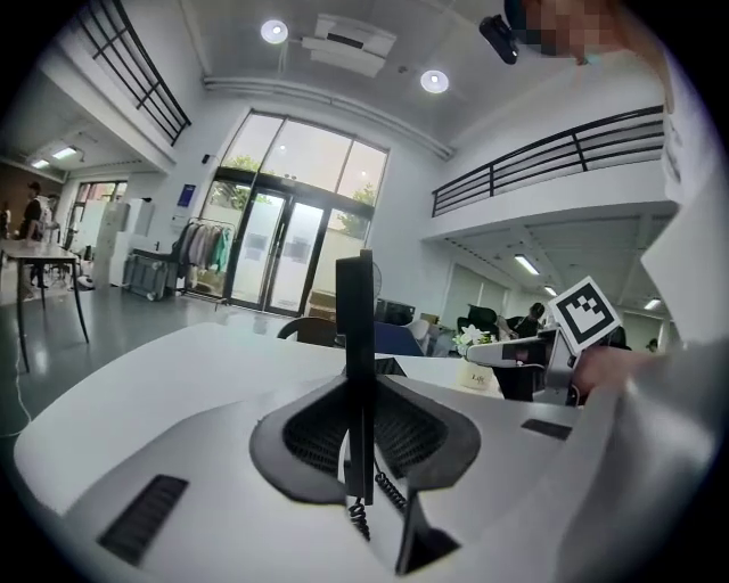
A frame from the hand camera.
Input: Can you estimate how far the point at (373, 139) is from the point at (482, 177)? (Unit: metres)
Output: 2.54m.
Input: what is the distance from camera to the point at (373, 139) minus the distance to the point at (504, 240)
(Unit: metres)
Output: 0.55m.
Input: Depth ordering question: the point at (508, 208) in front of the point at (202, 304) relative to the camera? (Y/N)
Output: Y.
